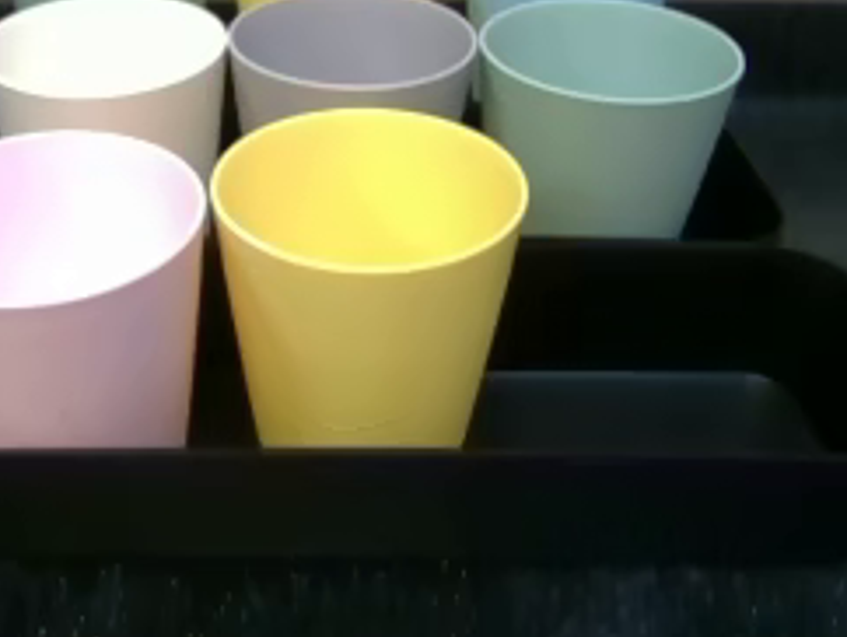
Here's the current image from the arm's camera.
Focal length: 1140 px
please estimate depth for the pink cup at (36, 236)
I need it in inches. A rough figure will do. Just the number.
11
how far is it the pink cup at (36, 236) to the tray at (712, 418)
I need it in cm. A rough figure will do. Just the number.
20
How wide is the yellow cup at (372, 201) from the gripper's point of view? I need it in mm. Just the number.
61
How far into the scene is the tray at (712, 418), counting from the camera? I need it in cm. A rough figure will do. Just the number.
33
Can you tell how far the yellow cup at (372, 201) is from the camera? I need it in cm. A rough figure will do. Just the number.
29
